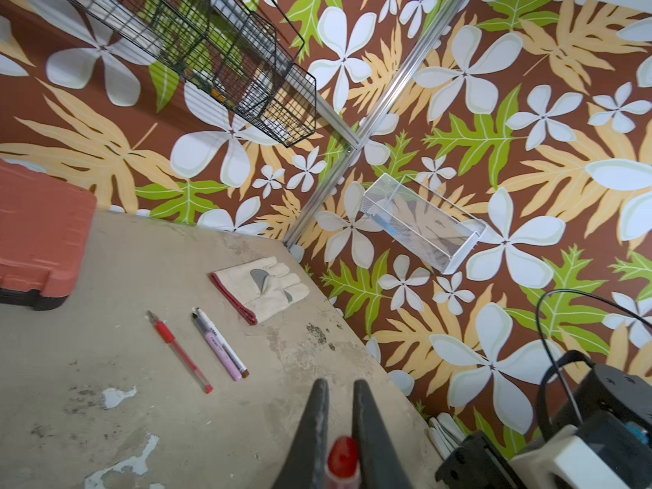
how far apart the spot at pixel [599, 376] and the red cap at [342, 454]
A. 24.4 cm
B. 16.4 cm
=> A.
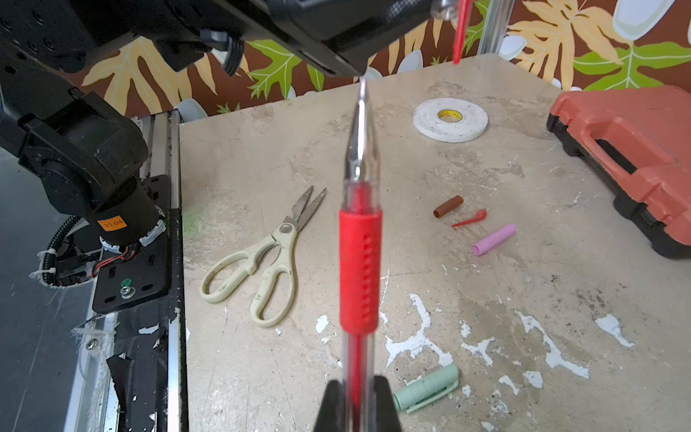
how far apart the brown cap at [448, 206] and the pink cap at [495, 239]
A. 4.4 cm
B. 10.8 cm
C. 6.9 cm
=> C.
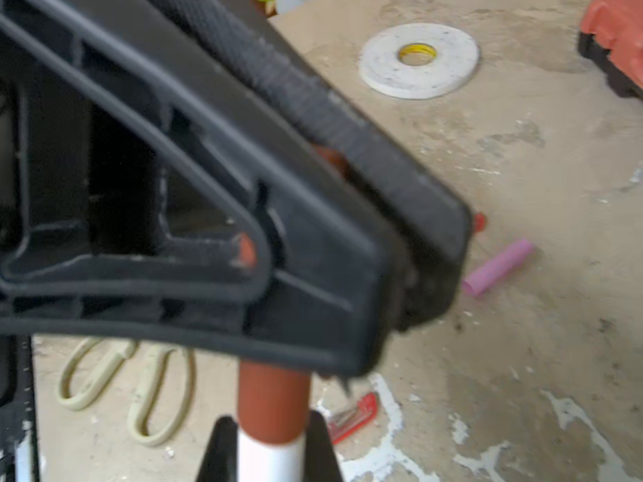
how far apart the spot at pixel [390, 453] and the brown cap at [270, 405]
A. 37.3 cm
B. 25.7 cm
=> B.
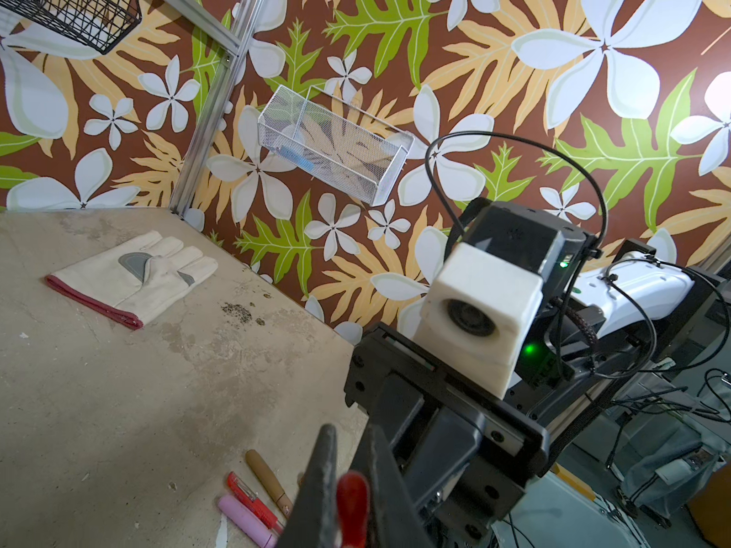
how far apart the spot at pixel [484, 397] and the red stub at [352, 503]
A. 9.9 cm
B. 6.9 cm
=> A.
